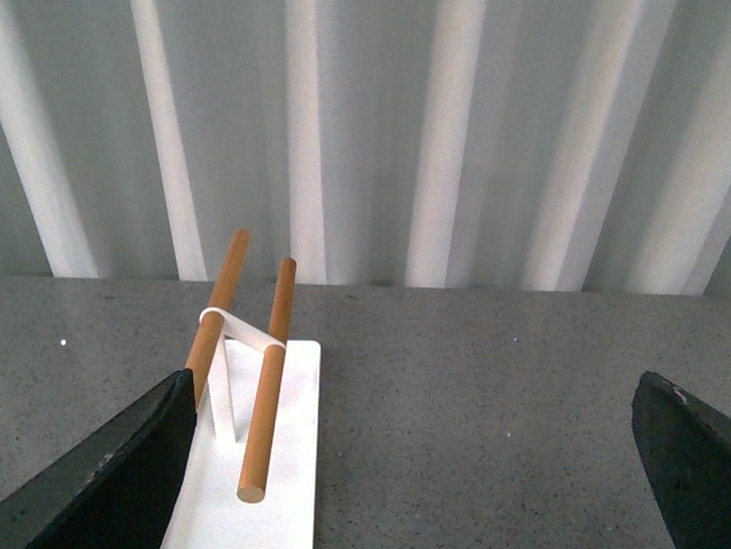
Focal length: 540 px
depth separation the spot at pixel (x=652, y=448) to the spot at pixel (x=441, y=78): 45.3cm
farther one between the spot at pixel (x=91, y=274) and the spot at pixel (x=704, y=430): the spot at pixel (x=91, y=274)
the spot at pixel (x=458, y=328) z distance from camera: 60.2cm
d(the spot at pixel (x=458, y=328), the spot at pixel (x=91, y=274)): 44.8cm
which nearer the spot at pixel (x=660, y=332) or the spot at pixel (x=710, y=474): the spot at pixel (x=710, y=474)
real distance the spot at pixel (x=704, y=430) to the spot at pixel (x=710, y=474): 0.6cm
